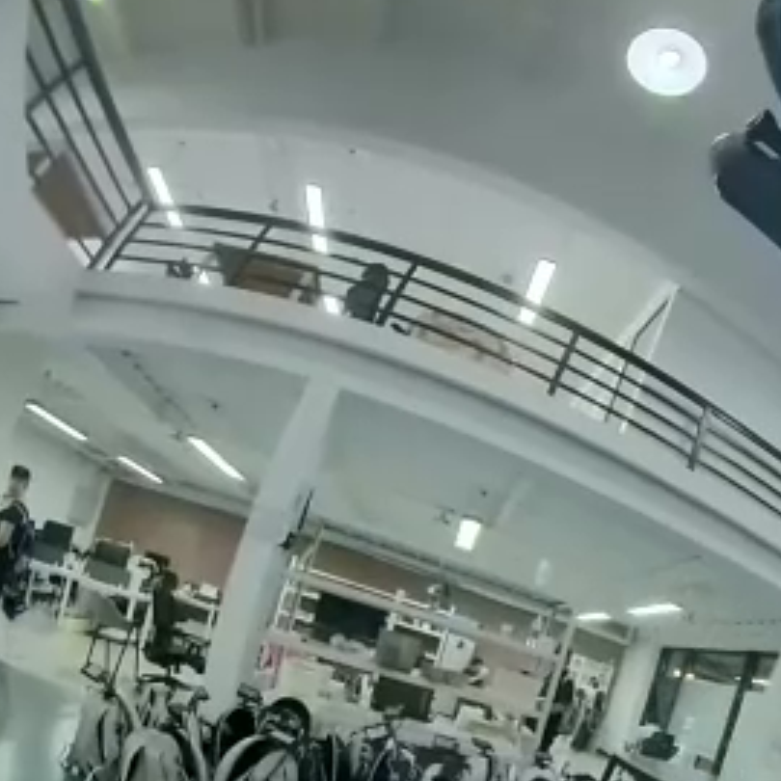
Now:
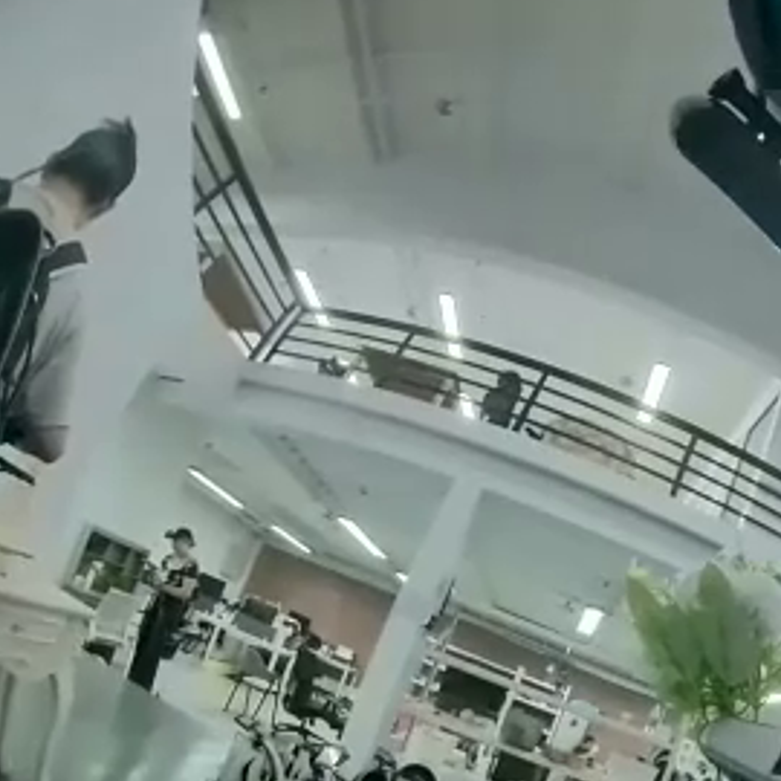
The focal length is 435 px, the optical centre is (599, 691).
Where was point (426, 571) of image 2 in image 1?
[280, 484]
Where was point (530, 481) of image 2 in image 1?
[395, 380]
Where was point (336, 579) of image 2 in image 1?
[193, 510]
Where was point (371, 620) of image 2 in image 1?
[228, 548]
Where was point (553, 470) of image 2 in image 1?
[421, 366]
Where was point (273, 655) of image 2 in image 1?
[130, 602]
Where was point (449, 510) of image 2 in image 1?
[304, 414]
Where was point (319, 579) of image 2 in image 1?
[175, 512]
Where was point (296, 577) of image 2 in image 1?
[150, 512]
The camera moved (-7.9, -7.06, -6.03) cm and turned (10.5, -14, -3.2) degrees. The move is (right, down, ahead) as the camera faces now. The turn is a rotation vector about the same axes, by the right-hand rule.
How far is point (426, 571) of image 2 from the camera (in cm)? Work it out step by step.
Same point in image 1: (280, 484)
Lens distortion: too large to triangulate
Depth ≈ 266.1 cm
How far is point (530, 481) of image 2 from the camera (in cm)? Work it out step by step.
Same point in image 1: (395, 380)
Lens distortion: too large to triangulate
Depth ≈ 281.3 cm
